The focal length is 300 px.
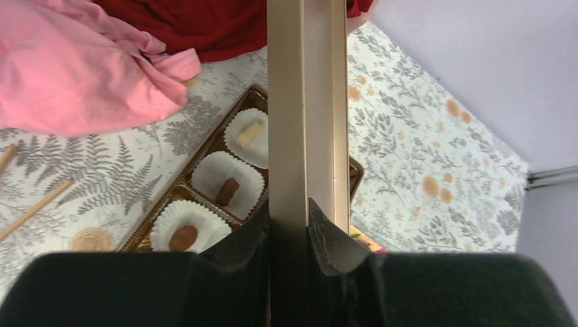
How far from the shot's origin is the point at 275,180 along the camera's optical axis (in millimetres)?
110

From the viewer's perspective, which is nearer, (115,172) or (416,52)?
(115,172)

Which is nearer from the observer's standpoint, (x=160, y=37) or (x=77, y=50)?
(x=77, y=50)

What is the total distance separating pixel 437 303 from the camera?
0.099 feet

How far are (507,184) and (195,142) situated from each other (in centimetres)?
65.0

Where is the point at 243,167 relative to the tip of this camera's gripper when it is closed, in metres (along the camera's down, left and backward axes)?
(-0.017, 0.063, -0.239)

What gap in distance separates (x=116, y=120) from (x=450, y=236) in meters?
0.55

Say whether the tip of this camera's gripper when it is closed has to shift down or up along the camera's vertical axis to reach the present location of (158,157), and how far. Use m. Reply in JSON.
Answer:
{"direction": "up", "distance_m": 0.031}

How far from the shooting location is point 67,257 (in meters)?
0.03

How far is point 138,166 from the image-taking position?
13.90 inches

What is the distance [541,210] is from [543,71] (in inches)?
13.04

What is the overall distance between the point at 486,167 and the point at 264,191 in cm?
51.0

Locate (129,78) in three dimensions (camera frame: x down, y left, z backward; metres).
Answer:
(-0.099, 0.181, -0.324)

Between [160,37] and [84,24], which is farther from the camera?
[160,37]

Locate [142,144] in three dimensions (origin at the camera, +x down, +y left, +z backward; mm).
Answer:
(-27, 184, -361)

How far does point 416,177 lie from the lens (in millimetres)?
532

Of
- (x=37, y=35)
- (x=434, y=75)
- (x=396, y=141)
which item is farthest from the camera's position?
(x=434, y=75)

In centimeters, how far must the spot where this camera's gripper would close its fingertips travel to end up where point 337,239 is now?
6.3

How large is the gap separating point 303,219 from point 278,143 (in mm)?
29

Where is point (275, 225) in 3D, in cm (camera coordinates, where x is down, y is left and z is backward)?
(2.2, 0.6, -11.0)

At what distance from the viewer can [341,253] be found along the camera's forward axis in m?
0.08

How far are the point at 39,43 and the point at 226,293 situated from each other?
343 millimetres

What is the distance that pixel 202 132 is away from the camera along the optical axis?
15.55 inches

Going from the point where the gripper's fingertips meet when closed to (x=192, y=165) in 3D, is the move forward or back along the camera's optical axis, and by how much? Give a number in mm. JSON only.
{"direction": "forward", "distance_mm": 196}

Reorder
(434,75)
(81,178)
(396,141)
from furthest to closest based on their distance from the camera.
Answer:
(434,75)
(396,141)
(81,178)

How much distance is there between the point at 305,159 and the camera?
4.22 inches

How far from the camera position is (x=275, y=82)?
111 millimetres
